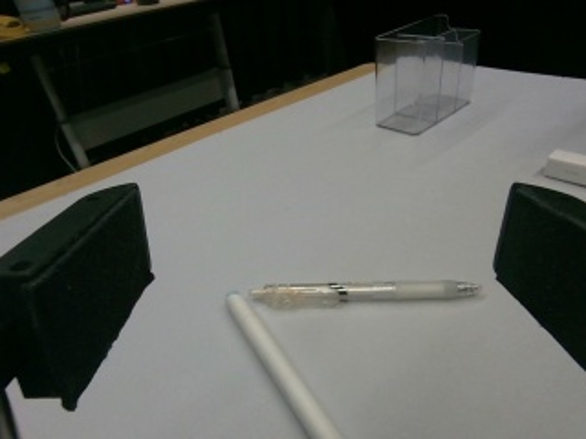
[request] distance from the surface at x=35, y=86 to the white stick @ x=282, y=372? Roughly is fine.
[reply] about 187 cm
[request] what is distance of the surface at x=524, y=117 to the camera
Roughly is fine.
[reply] about 46 cm
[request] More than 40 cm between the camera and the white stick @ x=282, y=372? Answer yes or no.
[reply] no
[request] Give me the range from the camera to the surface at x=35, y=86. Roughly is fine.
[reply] about 163 cm
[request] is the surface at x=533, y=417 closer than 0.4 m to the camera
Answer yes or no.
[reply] yes
